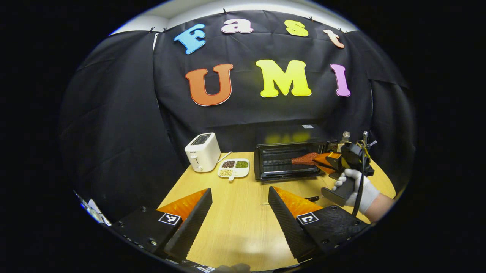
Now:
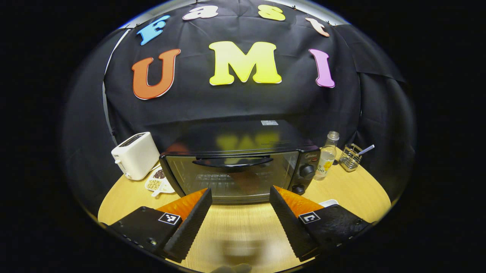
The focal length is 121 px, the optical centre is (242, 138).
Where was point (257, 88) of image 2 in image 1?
[295, 99]
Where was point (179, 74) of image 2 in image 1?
[234, 86]
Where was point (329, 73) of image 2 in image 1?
[346, 84]
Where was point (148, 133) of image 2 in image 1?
[213, 134]
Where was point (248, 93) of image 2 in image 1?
[288, 103]
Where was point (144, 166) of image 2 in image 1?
[213, 160]
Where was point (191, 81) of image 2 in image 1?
[246, 93]
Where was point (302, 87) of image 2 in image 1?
[326, 97]
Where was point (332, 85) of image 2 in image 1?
[348, 94]
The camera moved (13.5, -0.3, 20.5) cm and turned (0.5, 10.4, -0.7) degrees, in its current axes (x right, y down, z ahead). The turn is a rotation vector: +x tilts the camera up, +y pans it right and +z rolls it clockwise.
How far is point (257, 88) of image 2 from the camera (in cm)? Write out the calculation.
Match in image 1: (295, 99)
Lens distortion: too large to triangulate
Estimated depth ≈ 50.2 cm
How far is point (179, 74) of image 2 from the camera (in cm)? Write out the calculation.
Match in image 1: (234, 86)
Lens distortion: too large to triangulate
Estimated depth ≈ 42.6 cm
